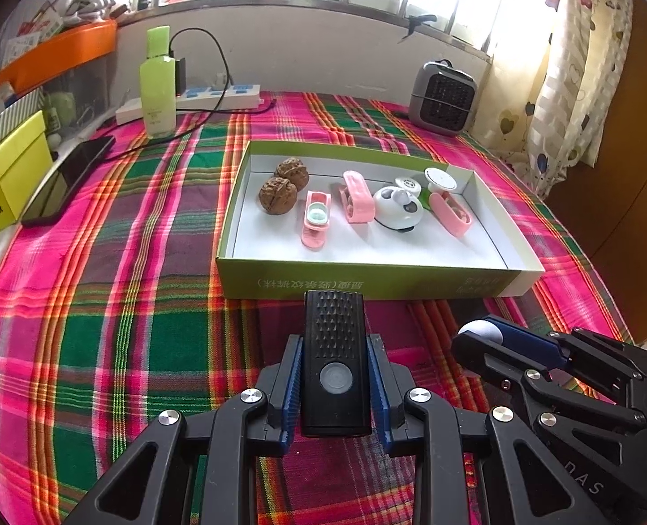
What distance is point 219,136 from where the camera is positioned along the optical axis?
0.981 ft

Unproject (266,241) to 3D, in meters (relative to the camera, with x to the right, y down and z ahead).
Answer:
(-0.040, -0.015, 0.192)

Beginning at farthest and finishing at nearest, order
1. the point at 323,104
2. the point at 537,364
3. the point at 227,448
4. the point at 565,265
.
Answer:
the point at 323,104
the point at 565,265
the point at 537,364
the point at 227,448

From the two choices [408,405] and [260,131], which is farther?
[260,131]

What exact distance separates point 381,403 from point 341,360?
3.4cm

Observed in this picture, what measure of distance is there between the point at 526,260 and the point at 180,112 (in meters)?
0.494

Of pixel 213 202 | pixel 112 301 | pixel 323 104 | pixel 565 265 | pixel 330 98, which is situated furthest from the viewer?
pixel 330 98

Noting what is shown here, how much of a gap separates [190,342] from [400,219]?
0.177m

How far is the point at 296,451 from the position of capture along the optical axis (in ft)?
0.359

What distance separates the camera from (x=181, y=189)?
222mm

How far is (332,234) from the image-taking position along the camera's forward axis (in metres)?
0.208

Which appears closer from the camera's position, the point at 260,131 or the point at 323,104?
the point at 260,131

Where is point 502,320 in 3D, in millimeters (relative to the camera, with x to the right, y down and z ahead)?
(102, 33, 132)

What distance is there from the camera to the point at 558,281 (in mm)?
224

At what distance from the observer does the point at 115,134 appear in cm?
30.3

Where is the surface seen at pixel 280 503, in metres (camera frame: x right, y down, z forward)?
(-0.022, 0.111, 0.090)

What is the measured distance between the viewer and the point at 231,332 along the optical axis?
0.146m

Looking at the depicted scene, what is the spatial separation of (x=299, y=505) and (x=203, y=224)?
195mm

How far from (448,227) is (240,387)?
0.214 meters

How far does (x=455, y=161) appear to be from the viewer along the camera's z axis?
1.185ft

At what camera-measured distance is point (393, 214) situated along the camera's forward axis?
21.6 centimetres

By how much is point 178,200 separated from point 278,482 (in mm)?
221

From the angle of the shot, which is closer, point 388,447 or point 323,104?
point 388,447
